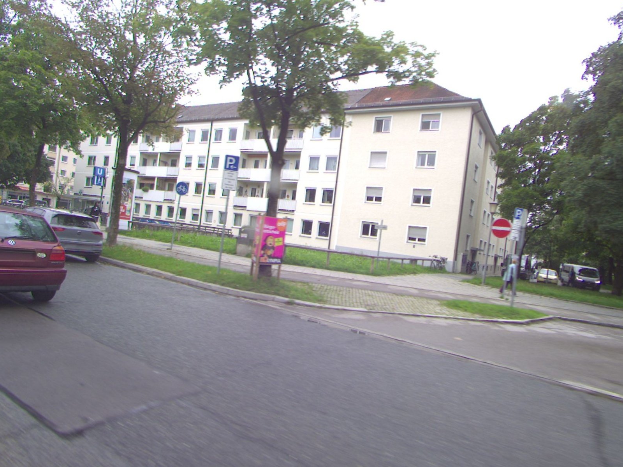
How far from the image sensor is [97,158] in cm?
5672

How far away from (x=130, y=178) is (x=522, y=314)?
77.3 feet

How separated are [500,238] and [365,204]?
71.2 ft

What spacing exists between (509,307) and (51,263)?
1103cm

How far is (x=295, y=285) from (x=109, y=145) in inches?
2108

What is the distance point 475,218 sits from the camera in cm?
3363

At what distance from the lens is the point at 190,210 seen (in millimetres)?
45162

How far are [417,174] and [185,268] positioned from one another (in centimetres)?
2292

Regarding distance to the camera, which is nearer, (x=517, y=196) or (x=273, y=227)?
(x=273, y=227)

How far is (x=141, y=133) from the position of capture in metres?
14.6

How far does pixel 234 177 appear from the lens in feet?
36.1

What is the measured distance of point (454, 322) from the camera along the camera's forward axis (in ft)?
30.0

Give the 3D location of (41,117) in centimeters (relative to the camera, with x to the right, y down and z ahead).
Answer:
(-1226, -508, 1845)

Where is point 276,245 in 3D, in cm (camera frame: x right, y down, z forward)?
(-94, 33, 1042)

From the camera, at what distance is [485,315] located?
10624mm

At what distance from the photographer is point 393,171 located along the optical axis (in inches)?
1247

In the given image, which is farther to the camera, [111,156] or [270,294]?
[111,156]

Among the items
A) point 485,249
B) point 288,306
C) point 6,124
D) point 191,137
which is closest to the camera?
point 288,306

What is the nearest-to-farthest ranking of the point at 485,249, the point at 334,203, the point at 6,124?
1. the point at 6,124
2. the point at 334,203
3. the point at 485,249

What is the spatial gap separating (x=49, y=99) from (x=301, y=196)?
73.5 ft

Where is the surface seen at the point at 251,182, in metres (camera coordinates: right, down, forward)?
(-6.35, -5.24, 41.99)

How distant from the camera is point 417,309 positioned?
1028 centimetres

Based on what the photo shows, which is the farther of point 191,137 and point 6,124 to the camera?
point 191,137
